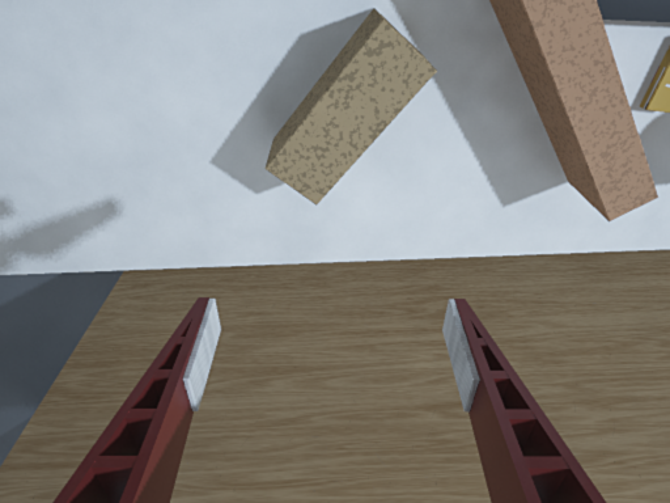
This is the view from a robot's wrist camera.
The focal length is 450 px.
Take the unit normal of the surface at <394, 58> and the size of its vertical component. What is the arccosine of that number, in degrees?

Around 0°

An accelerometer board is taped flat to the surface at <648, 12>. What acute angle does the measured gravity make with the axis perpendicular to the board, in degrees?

Around 0°

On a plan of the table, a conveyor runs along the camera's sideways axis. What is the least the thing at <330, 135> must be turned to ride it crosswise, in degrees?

Around 41°

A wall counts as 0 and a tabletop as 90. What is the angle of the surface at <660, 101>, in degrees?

Around 89°

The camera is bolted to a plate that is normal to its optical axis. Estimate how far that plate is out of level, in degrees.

Around 34°

